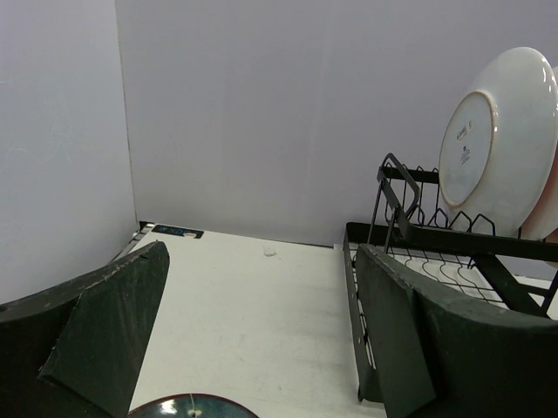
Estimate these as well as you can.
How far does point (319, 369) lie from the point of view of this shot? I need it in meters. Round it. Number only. 0.46
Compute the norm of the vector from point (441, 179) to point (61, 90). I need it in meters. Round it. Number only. 0.55
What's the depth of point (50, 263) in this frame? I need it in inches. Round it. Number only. 21
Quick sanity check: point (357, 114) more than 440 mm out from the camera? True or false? True.
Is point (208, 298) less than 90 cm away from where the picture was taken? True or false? True.
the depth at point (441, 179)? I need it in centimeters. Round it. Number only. 43
